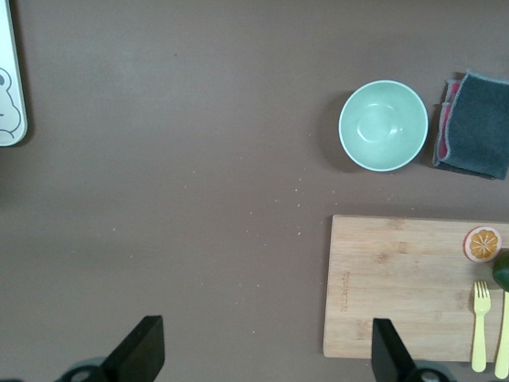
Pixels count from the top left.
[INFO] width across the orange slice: 0.06 meters
